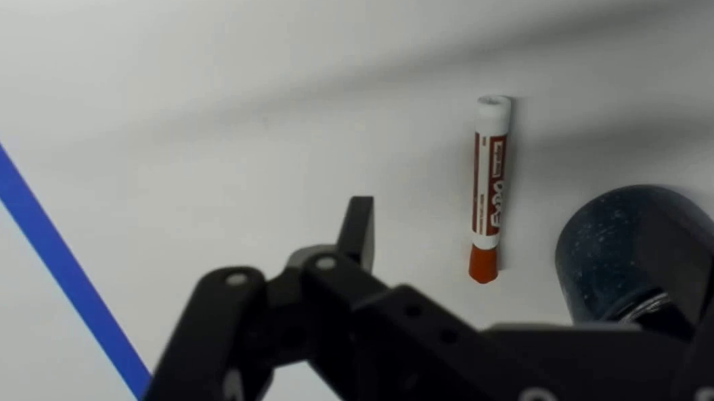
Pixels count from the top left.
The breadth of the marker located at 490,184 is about 1.9 centimeters.
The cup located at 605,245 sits 25.8 centimeters from the camera.
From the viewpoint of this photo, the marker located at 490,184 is 28.3 centimeters away.
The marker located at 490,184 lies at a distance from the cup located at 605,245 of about 6.8 centimeters.
